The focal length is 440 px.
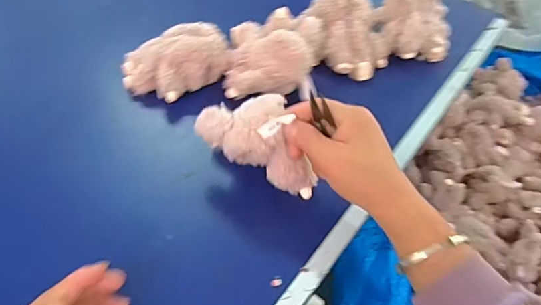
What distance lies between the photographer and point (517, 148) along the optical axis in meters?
1.042

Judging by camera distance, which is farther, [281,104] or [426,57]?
[426,57]

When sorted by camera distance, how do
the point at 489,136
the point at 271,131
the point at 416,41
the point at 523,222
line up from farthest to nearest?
1. the point at 489,136
2. the point at 523,222
3. the point at 416,41
4. the point at 271,131

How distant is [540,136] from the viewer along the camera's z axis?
1.037 meters

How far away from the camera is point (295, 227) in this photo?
0.450 meters

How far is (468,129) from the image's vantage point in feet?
3.537

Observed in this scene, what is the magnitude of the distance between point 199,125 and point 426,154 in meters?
0.804

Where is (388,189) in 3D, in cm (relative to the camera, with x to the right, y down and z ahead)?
(10.2, 3.2, 38.3)

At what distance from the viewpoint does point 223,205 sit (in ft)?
1.540

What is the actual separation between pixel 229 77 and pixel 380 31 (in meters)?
0.225

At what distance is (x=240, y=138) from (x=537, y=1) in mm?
1096

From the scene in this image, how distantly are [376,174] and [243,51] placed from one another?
248 mm

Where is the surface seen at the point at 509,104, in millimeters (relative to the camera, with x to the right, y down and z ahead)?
(551, -111, 1040)

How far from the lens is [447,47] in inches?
24.09

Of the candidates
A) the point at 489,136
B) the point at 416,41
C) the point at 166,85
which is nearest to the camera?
the point at 166,85

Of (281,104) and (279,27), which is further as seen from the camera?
(279,27)

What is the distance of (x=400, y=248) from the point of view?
389mm

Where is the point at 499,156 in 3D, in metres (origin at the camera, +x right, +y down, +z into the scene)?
(0.530, 0.009, 1.040)

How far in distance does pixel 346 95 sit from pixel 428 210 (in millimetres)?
259

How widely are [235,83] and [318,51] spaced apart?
5.01 inches

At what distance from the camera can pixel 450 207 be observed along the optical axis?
0.999 metres

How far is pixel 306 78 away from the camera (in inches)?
21.42

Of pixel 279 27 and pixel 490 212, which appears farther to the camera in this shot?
pixel 490 212
